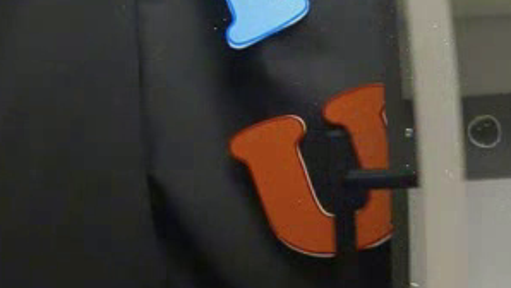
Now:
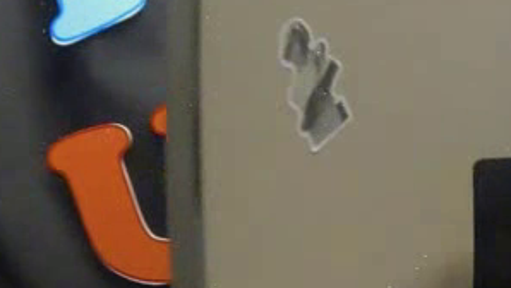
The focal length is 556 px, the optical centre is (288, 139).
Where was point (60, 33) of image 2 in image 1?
[235, 38]
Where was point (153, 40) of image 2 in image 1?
[319, 41]
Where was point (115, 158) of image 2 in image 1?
[291, 146]
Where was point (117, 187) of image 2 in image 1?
[293, 172]
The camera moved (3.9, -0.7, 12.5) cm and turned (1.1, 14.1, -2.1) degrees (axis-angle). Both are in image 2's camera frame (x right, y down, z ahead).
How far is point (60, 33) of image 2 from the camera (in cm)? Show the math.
Same point in image 1: (235, 38)
Lens distortion: too large to triangulate
Depth ~ 86.9 cm
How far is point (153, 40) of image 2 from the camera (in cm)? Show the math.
Same point in image 1: (319, 41)
Lens distortion: too large to triangulate
Depth ~ 88.4 cm
